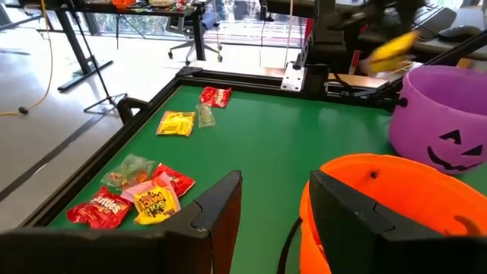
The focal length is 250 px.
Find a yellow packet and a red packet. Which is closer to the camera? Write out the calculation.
Yellow packet: at (176, 124), depth: about 52.5 cm
Red packet: at (215, 96), depth: about 61.7 cm
Compare the depths: 52.5 < 61.7
Closer to the camera: yellow packet
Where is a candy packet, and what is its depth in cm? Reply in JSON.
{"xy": [102, 212], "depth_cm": 34.7}
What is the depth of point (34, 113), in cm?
212.3
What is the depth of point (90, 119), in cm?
205.2
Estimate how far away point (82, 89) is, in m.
2.436
